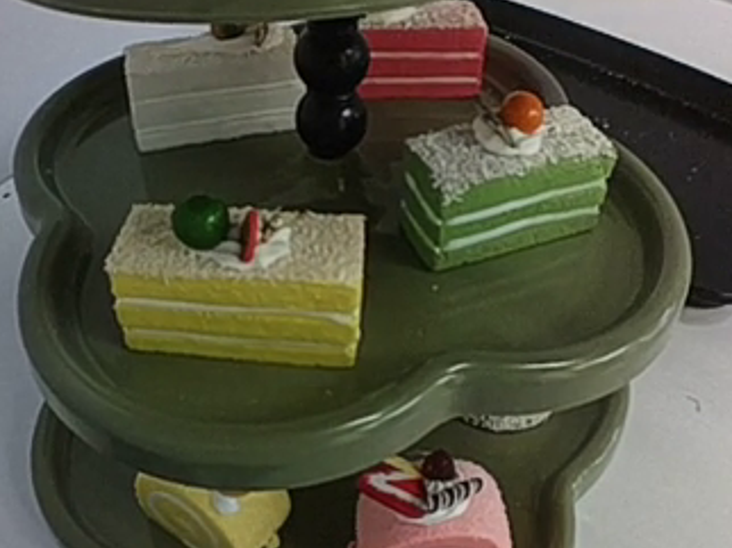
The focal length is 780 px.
So how far away from us is point (442,455) in this picture?
Answer: 27.5 cm
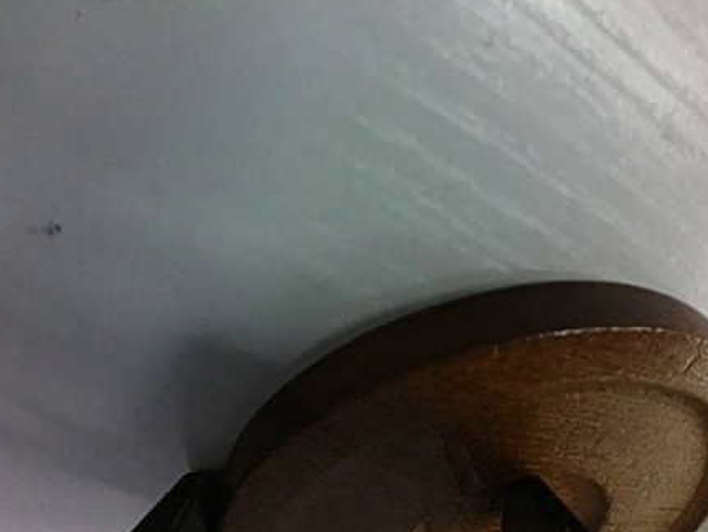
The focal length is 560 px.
So how far away from us is the round brown coaster located at (547,420) in this picture?
Answer: 7.9 cm
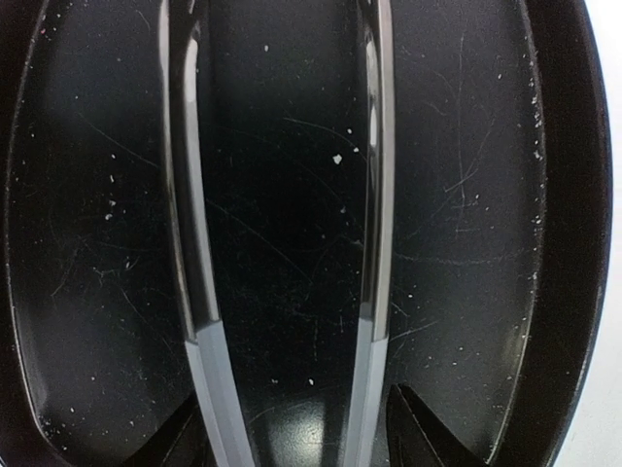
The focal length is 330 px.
So how far away from us is the black tray located at (467,194) in this picture?
Answer: 10.2 cm
